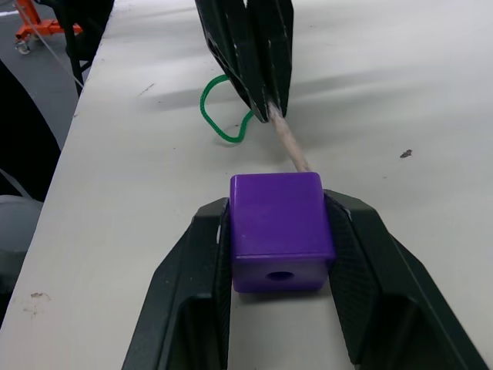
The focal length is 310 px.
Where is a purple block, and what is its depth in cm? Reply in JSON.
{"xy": [283, 250], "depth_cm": 7.8}
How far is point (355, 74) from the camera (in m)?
0.173
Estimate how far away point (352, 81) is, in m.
0.169
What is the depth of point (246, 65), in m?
0.104
